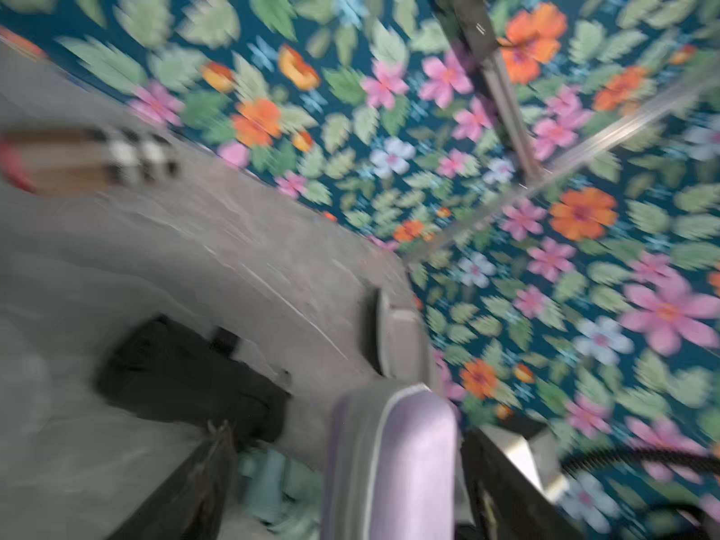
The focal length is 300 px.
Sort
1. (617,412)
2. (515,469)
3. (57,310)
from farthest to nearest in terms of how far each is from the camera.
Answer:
(617,412) > (57,310) > (515,469)

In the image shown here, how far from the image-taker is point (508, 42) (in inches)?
18.60

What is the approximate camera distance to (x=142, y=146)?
0.320 meters

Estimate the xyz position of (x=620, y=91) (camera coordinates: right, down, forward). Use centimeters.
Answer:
(52.5, -33.7, 62.2)

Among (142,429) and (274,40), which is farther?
(274,40)

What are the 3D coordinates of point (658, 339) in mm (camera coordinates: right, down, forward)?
(583, 127, 601)

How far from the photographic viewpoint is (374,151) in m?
0.588

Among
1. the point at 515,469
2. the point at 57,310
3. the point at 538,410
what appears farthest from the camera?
the point at 538,410

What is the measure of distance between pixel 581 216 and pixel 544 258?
0.118 metres

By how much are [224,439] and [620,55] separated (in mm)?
793

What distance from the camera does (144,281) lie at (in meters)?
0.299

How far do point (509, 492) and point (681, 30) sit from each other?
82.8 cm

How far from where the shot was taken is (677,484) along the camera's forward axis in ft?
1.811

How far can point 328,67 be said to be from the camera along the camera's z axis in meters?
0.441

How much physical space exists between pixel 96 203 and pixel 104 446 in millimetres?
212

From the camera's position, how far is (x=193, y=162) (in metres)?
0.420

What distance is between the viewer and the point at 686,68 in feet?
2.028

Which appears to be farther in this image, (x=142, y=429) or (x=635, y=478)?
(x=635, y=478)

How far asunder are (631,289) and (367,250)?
1.838ft

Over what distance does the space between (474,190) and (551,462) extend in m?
0.693

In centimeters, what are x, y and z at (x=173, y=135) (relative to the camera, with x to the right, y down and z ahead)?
(-26.4, -17.8, 42.1)

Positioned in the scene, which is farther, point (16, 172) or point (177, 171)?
point (177, 171)

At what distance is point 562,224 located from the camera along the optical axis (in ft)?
2.436
